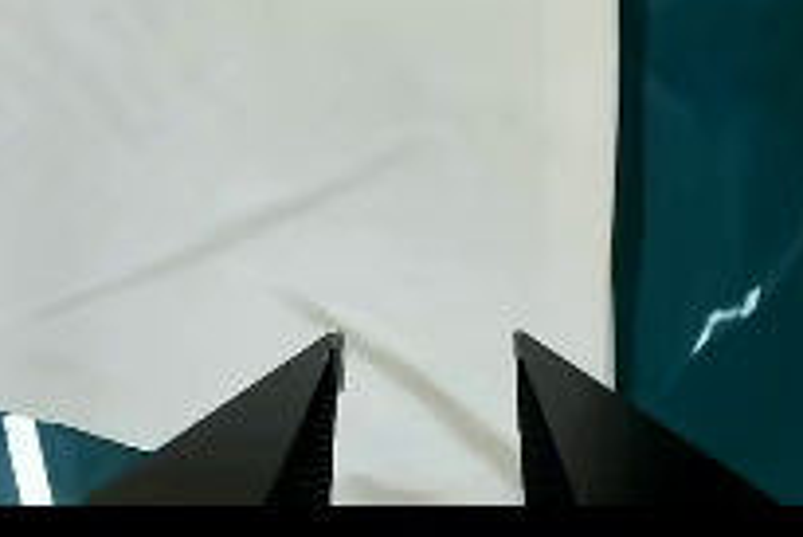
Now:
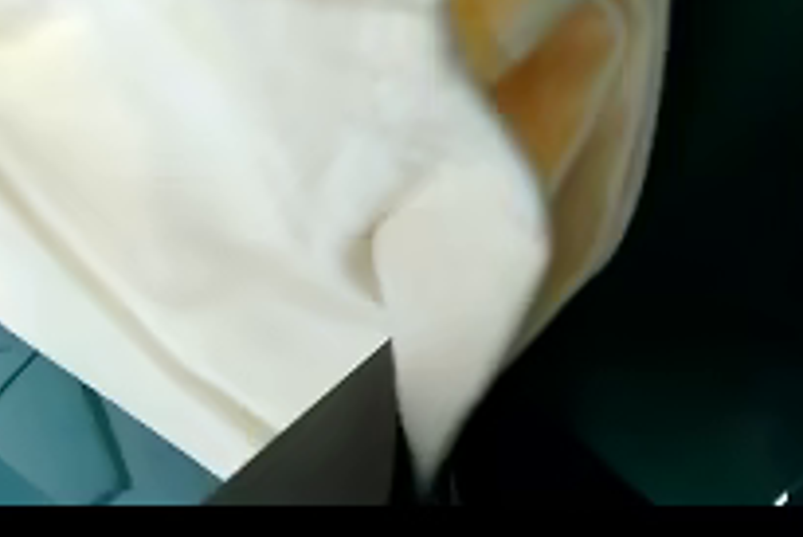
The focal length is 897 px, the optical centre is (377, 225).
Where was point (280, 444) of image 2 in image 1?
on the gripper
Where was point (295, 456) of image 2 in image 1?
on the gripper
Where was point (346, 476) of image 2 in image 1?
on the gripper
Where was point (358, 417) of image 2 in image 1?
on the gripper
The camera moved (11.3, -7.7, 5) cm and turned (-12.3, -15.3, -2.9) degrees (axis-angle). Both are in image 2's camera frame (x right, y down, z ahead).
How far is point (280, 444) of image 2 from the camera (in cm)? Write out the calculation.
In image 1: it moves with the camera, so can't triangulate
Estimated depth ≈ 12.1 cm
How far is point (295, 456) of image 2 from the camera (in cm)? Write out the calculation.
In image 1: it moves with the camera, so can't triangulate
Estimated depth ≈ 11.6 cm
